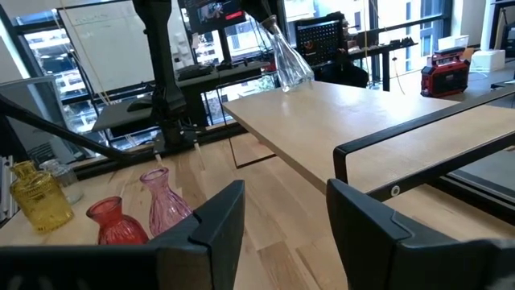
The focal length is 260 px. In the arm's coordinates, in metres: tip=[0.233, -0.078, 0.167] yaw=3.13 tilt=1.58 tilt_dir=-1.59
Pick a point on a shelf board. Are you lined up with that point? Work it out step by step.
Shelf board: pixel (338, 121)
Where the gripper would land if it went straight down: below the picture
Offset right in the picture ≈ 0.070 m
Offset up in the picture ≈ 0.187 m
Picture right, in the arm's axes = (cos(yaw), sin(yaw)) = (cos(3.13), sin(3.13)) = (-1.000, 0.012)
Picture up, in the arm's axes = (-sin(yaw), cos(yaw)) = (-0.012, -1.000)
Move = offset right × picture right + offset up × picture up = 0.070 × (-1.000, 0.012) + 0.187 × (-0.012, -1.000) = (-0.072, -0.186) m
New position = tip + move = (0.233, -0.078) + (-0.072, -0.186) = (0.161, -0.264) m
Length of the move = √((-0.072)² + (-0.186)²) = 0.199 m
Lined up (within 0.02 m)? 0.199 ≥ 0.02, so no
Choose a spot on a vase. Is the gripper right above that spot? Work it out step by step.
Vase: pixel (286, 60)
Where the gripper would land if it went straight down: below the picture
Offset right in the picture ≈ 0.040 m
Offset up in the picture ≈ 0.393 m
Picture right, in the arm's axes = (cos(yaw), sin(yaw)) = (cos(3.13), sin(3.13)) = (-1.000, 0.012)
Picture up, in the arm's axes = (-sin(yaw), cos(yaw)) = (-0.012, -1.000)
Move = offset right × picture right + offset up × picture up = 0.040 × (-1.000, 0.012) + 0.393 × (-0.012, -1.000) = (-0.045, -0.393) m
New position = tip + move = (0.233, -0.078) + (-0.045, -0.393) = (0.188, -0.471) m
Length of the move = √((-0.045)² + (-0.393)²) = 0.396 m
Lined up (within 0.02 m)? 0.396 ≥ 0.02, so no
